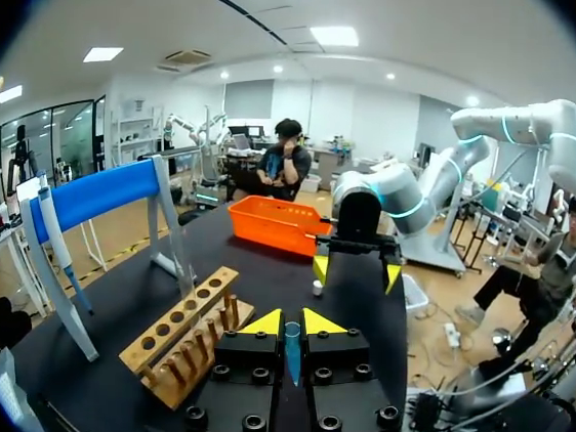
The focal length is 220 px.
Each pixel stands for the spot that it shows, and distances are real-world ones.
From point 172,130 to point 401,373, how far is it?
3.266 metres

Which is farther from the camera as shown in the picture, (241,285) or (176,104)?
(176,104)

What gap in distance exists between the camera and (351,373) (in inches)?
2.48

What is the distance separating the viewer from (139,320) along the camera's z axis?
1.008 feet

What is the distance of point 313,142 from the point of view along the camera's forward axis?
5.038m

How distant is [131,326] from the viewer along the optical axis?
0.290 meters

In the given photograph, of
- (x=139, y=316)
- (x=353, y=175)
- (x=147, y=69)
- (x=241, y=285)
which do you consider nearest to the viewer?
(x=139, y=316)

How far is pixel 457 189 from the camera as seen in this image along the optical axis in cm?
180.0

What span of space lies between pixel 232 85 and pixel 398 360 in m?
6.780

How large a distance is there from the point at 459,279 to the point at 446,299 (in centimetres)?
48.2

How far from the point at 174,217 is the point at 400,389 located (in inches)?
20.08

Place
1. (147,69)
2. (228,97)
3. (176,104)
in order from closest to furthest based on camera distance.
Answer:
(147,69) < (176,104) < (228,97)

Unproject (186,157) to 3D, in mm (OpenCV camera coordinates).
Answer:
(-2582, -1528, 4974)

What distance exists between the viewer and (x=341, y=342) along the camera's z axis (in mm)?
75

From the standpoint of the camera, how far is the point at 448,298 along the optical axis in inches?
55.72

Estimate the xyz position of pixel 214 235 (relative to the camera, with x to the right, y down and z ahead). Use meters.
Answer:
(-0.222, 0.059, 0.633)

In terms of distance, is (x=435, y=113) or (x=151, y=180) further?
(x=435, y=113)

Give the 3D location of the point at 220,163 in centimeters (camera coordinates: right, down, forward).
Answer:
(-99.6, -79.5, 307.9)

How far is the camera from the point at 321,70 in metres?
3.831

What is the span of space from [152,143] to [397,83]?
18.248 ft

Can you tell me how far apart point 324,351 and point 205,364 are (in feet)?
0.920

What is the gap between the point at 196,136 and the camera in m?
2.581

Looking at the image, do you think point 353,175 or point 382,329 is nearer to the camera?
point 382,329
